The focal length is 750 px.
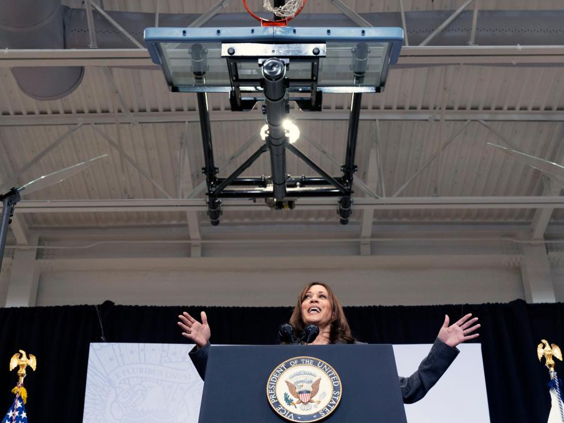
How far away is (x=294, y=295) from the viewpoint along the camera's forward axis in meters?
8.12

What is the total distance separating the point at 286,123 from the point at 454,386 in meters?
3.53

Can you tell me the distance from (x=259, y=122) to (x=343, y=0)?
1531 mm

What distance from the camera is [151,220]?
8.35 meters

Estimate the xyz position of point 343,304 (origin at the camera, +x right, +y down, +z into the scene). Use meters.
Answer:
(0.66, 1.00, 7.99)

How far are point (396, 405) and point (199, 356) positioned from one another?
883mm

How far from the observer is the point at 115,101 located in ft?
21.4

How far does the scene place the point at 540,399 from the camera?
6993mm

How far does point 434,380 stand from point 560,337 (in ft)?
18.4

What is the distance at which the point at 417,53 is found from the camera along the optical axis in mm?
4901

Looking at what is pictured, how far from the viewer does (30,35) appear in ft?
15.8

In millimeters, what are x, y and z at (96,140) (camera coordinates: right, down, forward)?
(-1807, -691, 7300)

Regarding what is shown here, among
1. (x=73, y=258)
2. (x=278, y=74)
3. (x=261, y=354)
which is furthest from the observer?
(x=73, y=258)

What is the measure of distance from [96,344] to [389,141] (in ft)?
11.4

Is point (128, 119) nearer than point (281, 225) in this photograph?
Yes

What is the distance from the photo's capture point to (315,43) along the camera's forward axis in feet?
10.3

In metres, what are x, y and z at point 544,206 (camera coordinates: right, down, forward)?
(2.36, -0.04, 6.69)

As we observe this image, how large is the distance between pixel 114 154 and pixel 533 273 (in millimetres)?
4549

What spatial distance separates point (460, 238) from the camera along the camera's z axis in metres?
8.29

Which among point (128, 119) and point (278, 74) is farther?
point (128, 119)

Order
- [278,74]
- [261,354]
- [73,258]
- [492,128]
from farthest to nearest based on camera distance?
[73,258] → [492,128] → [278,74] → [261,354]

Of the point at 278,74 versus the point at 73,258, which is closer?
the point at 278,74

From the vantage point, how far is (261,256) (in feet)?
26.6
